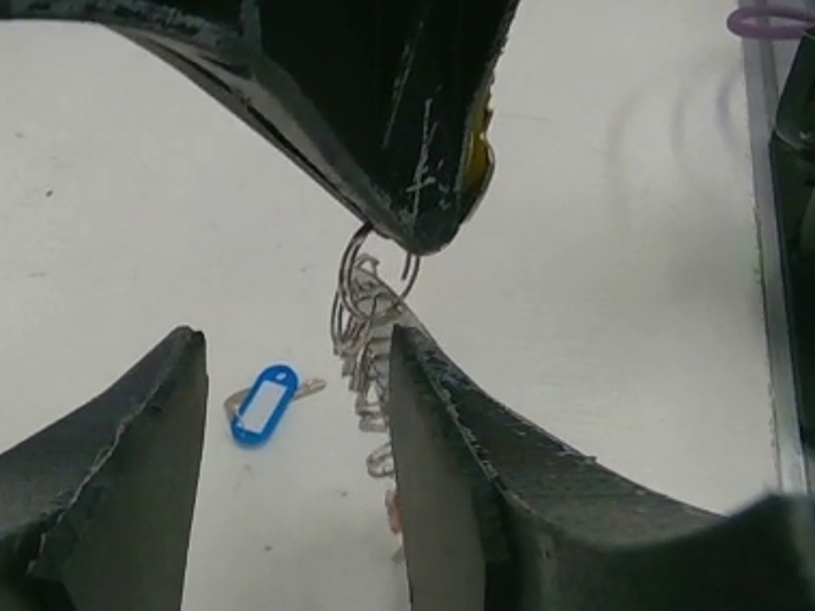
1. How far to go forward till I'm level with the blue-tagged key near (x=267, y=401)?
approx. 5.2 inches
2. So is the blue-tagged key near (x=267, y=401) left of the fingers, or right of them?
left
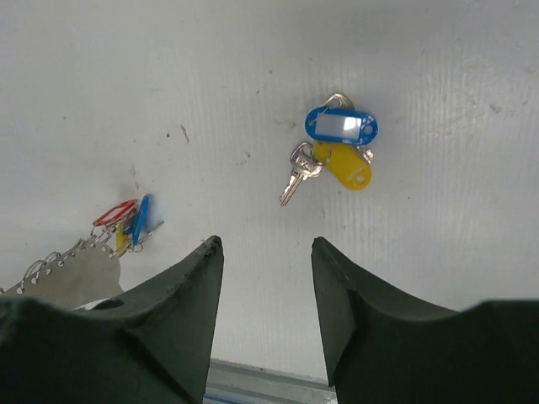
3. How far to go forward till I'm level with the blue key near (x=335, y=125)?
approx. 3.9 inches
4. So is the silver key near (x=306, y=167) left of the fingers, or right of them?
right
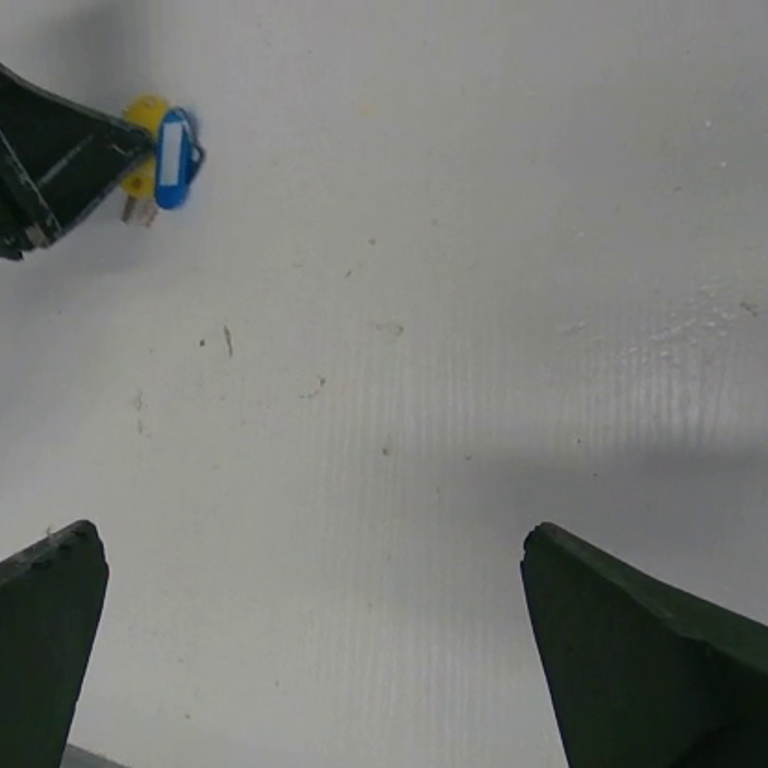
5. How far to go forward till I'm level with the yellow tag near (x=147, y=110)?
approx. 11.0 inches
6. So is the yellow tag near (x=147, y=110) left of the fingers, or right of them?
left
